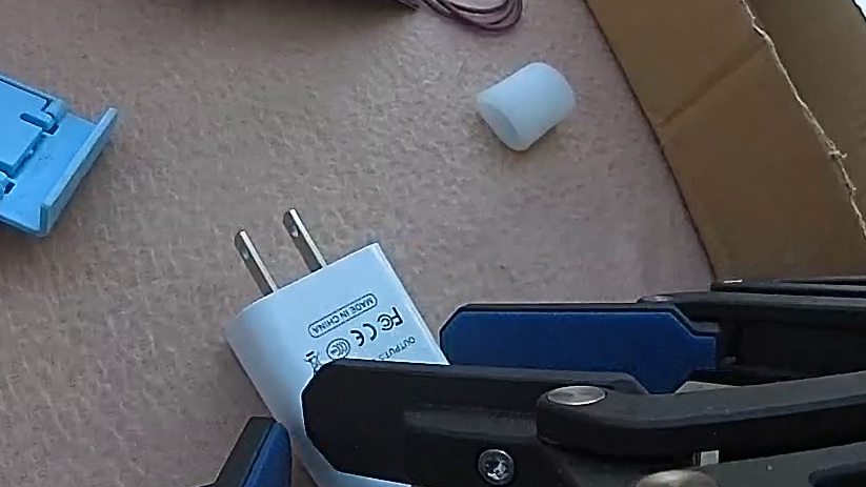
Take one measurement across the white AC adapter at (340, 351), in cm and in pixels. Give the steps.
Real size: about 4.1 cm
Endpoints: (262, 398), (415, 307)
Size in the image = sqrt((415 - 262)^2 + (398 - 307)^2) = 178 px
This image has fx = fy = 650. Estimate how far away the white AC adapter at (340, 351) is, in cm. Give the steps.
Depth = focal length * real size / size in the image = 650 * 4.1 / 178 = 15.0 cm
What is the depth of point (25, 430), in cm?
11.4
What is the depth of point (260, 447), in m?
0.11
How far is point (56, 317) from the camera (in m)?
0.12
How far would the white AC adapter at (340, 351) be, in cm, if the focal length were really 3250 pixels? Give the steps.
Depth = focal length * real size / size in the image = 3250 * 4.1 / 178 = 74.9 cm
